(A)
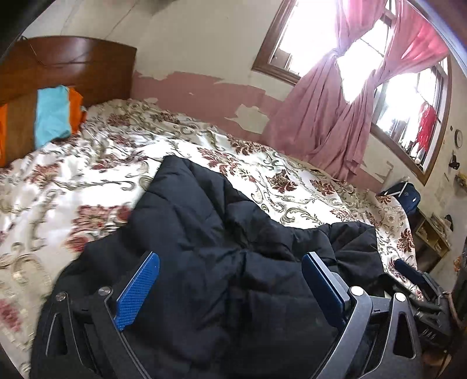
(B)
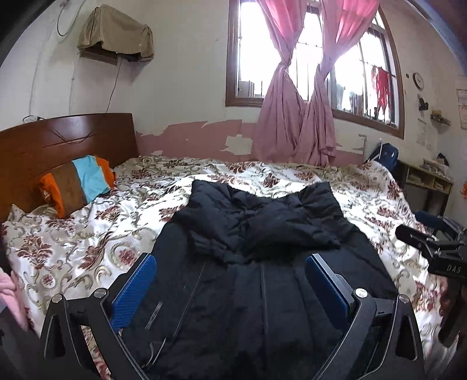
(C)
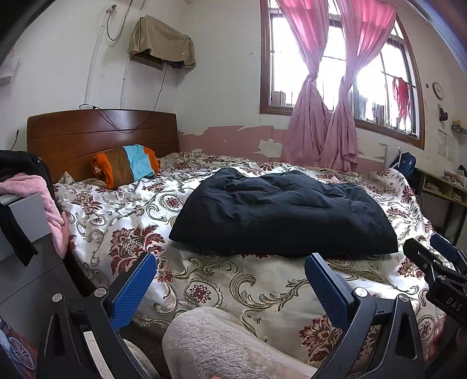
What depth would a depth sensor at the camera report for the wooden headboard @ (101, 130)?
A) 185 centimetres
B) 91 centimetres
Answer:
B)
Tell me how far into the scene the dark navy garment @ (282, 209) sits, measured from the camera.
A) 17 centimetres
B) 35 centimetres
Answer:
B)
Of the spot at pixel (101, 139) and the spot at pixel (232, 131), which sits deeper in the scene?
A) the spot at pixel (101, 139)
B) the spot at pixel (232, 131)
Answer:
B)
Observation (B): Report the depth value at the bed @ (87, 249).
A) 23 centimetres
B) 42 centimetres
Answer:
B)
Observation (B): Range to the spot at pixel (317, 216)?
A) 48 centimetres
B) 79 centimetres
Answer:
A)
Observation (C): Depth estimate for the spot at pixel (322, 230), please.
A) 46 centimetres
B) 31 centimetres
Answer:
B)
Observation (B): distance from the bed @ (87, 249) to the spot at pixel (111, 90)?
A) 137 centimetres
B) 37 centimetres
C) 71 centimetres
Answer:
A)
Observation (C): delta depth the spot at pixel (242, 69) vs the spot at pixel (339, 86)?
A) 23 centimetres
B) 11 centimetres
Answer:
A)
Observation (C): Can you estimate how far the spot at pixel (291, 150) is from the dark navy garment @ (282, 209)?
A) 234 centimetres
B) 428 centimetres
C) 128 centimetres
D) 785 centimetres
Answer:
C)
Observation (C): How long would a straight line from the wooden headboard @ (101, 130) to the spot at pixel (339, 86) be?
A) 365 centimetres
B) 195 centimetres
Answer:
B)
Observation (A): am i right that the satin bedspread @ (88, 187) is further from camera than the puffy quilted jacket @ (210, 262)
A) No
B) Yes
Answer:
B)
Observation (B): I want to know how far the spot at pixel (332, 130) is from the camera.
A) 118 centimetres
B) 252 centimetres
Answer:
A)
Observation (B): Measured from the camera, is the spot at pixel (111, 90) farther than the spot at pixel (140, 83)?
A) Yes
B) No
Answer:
B)
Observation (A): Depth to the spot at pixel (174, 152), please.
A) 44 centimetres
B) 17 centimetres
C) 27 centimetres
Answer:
A)
